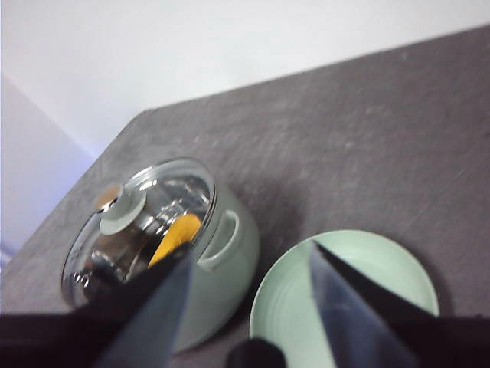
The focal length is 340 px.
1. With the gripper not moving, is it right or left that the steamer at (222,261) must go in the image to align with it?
Right.
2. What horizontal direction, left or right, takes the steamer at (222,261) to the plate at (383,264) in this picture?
Right.
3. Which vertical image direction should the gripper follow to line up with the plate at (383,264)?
Down.
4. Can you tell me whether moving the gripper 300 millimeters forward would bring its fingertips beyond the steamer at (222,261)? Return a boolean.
True
